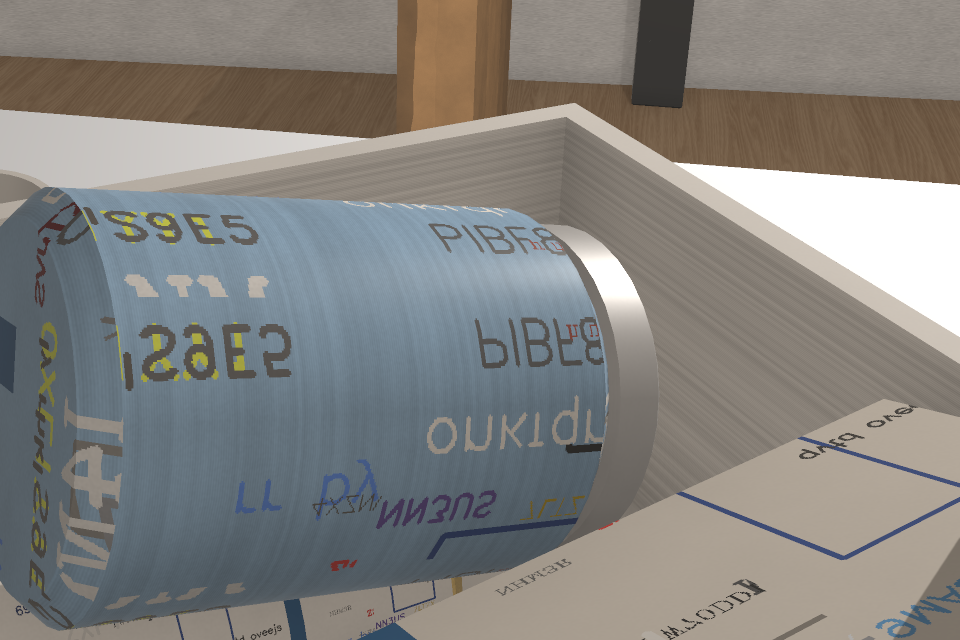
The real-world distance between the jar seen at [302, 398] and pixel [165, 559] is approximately 4cm.
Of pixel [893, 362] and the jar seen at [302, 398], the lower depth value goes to the jar seen at [302, 398].
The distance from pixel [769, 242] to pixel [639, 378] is 8cm.
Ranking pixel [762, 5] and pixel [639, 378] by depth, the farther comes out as pixel [762, 5].
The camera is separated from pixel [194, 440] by 24cm.
